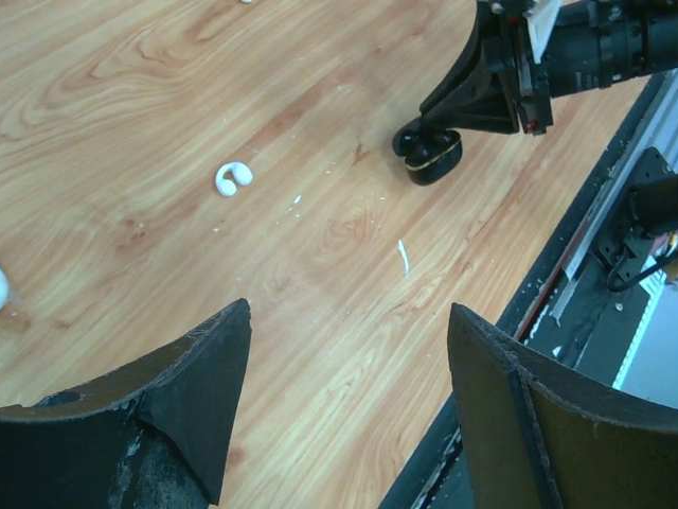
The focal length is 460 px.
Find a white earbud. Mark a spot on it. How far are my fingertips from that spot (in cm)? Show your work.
Where the fingertips would meet: at (348, 312), depth ≈ 14.9 cm
White earbud: at (236, 167), depth ≈ 34.6 cm
Forward = object depth − fingertip depth = 34.6 − 14.9 = 19.7 cm
Right of the fingertips ≈ -8.6 cm
Down from the fingertips ≈ -8.7 cm
Straight-line distance = √(forward² + right² + down²) = √(19.7² + (-8.6)² + (-8.7)²) = 23.2 cm
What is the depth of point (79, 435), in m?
0.05
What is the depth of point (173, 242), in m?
0.33
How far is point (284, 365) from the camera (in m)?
0.34
